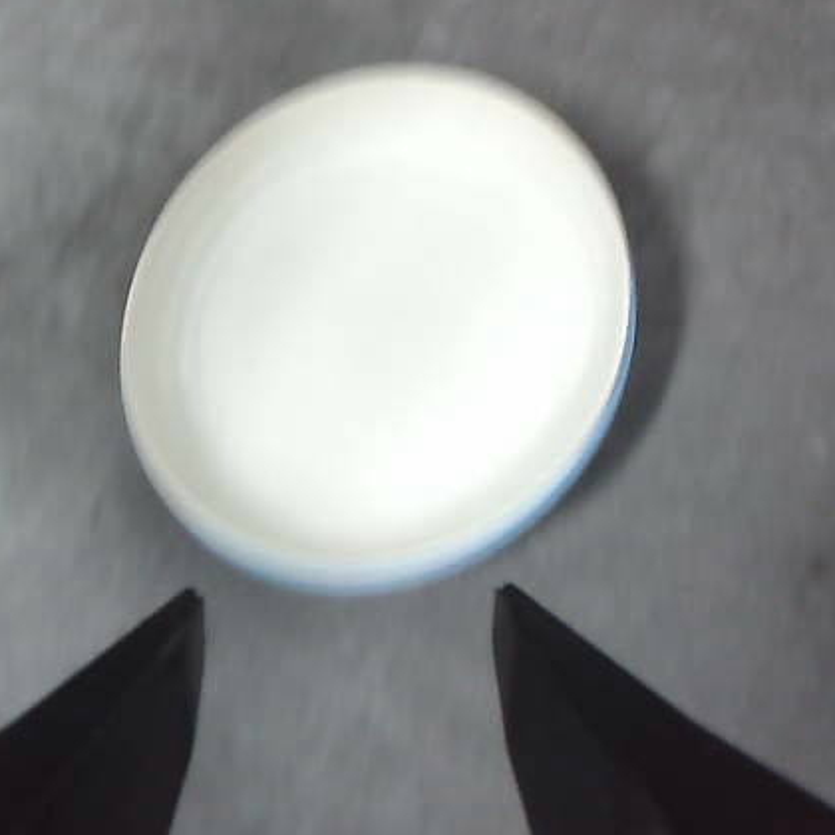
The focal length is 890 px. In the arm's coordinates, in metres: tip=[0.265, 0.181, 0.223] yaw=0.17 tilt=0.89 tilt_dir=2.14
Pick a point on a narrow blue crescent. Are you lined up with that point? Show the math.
Narrow blue crescent: pixel (611, 408)
Spot straight below the gripper: (611, 733)
Offset right in the picture: about 0.016 m
Offset up in the picture: about 0.096 m
Picture right, in the arm's axes = (cos(yaw), sin(yaw)) = (cos(0.17), sin(0.17)) = (0.986, 0.169)
Picture up, in the arm's axes = (-sin(yaw), cos(yaw)) = (-0.169, 0.986)
Move = offset right * picture right + offset up * picture up = 0.016 * (0.986, 0.169) + 0.096 * (-0.169, 0.986) = (0.000, 0.097) m
New position = tip + move = (0.265, 0.181) + (0.000, 0.097) = (0.265, 0.278) m
Distance to move = sqrt(0.000^2 + 0.097^2) = 0.097 m
Lined up (within 0.02 m)? 0.097 >= 0.02, so no
